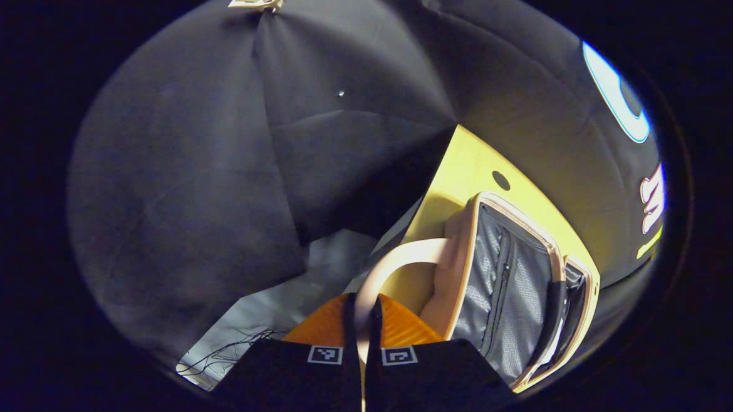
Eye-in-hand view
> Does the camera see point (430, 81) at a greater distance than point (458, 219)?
Yes
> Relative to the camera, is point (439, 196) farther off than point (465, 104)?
No
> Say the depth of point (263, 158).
About 30.1 cm
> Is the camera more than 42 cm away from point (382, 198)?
Yes
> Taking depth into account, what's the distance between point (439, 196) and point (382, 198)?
About 37.4 cm
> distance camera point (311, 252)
About 74.1 cm
